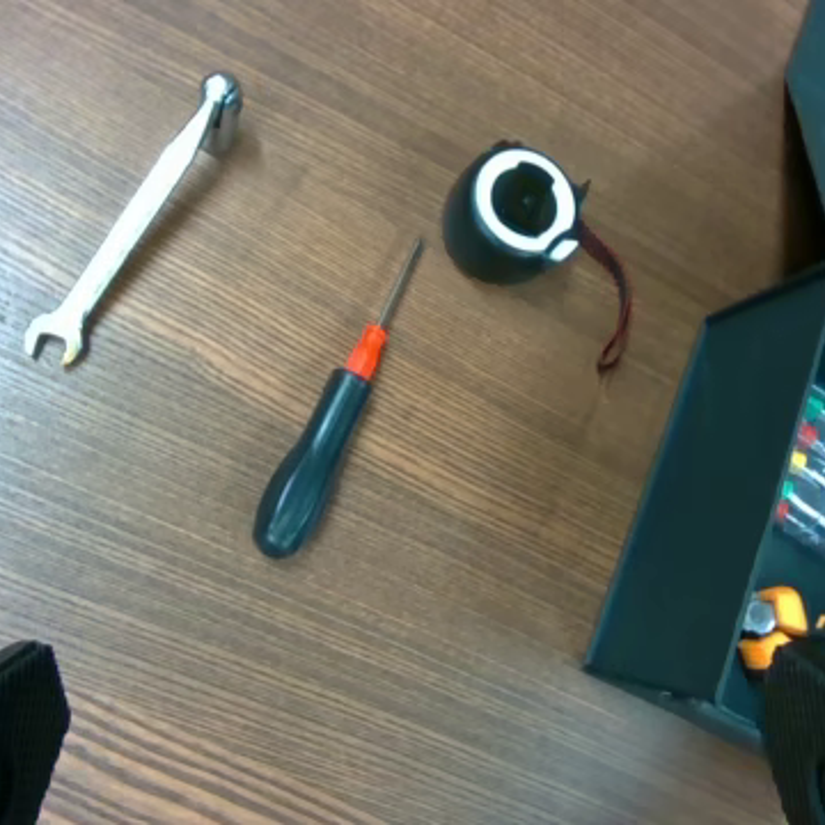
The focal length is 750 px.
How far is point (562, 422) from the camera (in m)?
0.334
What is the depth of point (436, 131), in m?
0.341
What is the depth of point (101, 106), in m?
0.297
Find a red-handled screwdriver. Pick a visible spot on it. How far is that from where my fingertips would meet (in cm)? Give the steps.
Where the fingertips would meet: at (410, 677), depth ≈ 9.5 cm
Red-handled screwdriver: at (296, 493), depth ≈ 27.9 cm
Ahead = object depth − fingertip depth = 27.9 − 9.5 = 18.4 cm
Right of the fingertips ≈ -4.4 cm
Down from the fingertips ≈ -0.4 cm
Total distance = √(ahead² + right² + down²) = √(18.4² + (-4.4)² + (-0.4)²) = 18.9 cm
